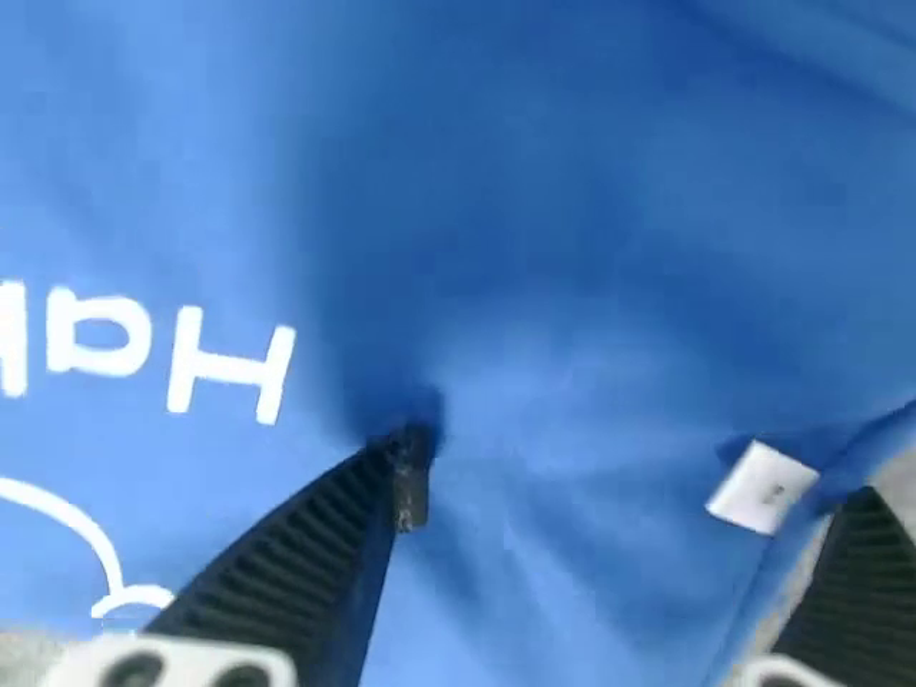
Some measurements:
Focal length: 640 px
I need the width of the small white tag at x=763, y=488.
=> Around 1.6cm across.
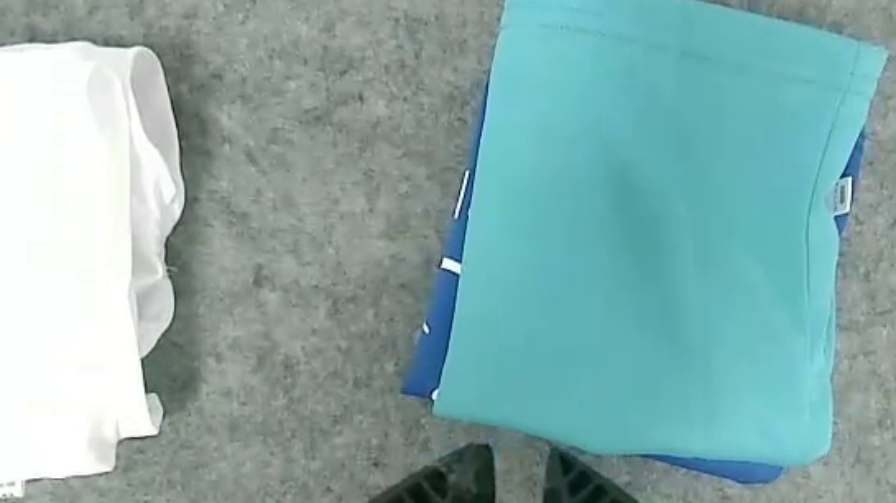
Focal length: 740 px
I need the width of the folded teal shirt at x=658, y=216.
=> Around 14.3cm across.
